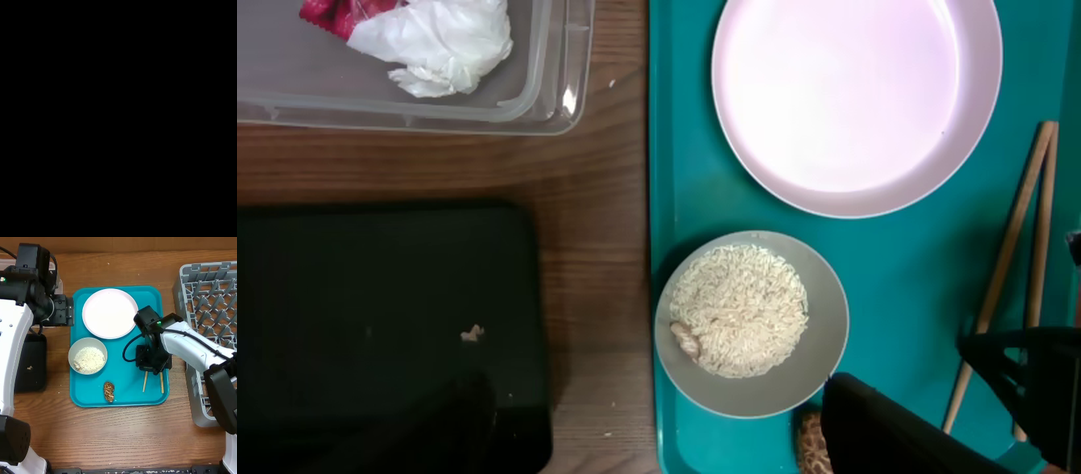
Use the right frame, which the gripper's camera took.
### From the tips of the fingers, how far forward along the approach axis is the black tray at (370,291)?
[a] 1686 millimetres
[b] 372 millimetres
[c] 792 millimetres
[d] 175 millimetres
d

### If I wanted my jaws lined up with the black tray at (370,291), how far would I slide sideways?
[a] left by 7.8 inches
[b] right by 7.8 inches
a

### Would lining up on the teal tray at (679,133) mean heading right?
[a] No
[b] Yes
b

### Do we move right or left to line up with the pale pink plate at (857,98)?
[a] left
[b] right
b

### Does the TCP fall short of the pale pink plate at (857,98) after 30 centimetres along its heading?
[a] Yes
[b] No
b

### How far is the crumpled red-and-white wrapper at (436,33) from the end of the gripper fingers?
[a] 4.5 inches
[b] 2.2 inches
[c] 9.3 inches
c

